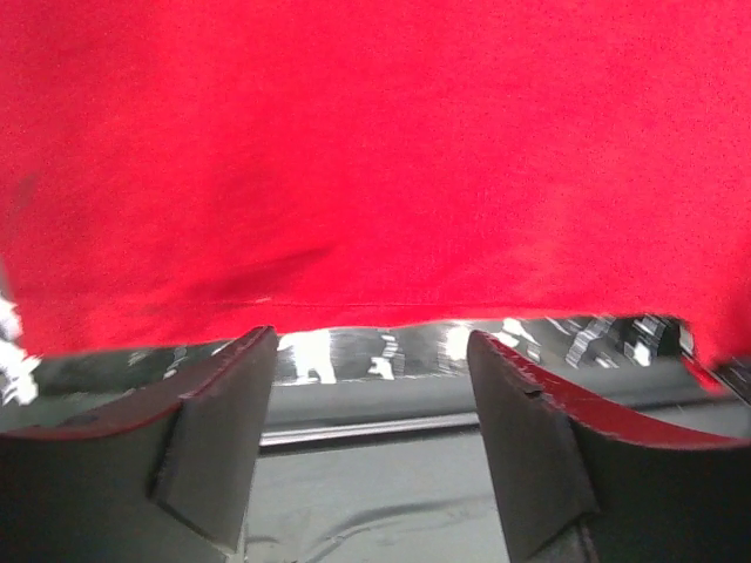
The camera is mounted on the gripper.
<question>How far am I from the red cloth at column 228, row 167, measured at the fingertips? [centimeters]</question>
<answer>10.9 centimetres</answer>
